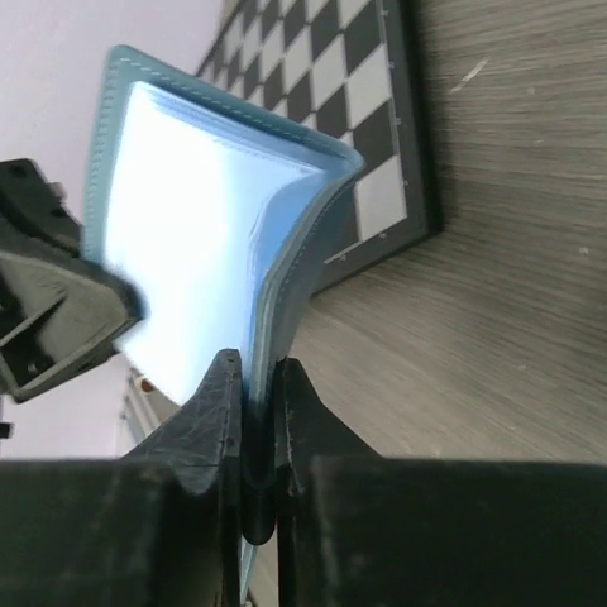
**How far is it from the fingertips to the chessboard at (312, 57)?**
About 288 millimeters.

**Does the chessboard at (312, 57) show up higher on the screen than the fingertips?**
Yes.

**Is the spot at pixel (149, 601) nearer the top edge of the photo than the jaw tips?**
No.

